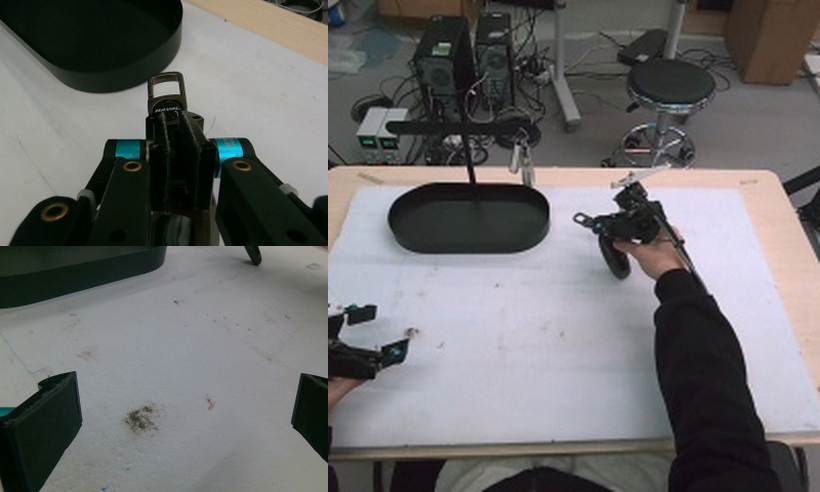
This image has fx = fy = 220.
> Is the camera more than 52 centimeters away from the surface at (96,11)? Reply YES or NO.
NO
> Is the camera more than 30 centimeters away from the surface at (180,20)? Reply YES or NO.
NO
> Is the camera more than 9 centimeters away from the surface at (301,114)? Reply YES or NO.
YES
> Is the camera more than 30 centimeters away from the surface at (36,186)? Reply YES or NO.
NO
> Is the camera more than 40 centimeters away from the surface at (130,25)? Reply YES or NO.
NO
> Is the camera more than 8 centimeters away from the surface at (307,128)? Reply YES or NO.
YES
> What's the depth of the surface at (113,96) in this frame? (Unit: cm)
20.7 centimeters
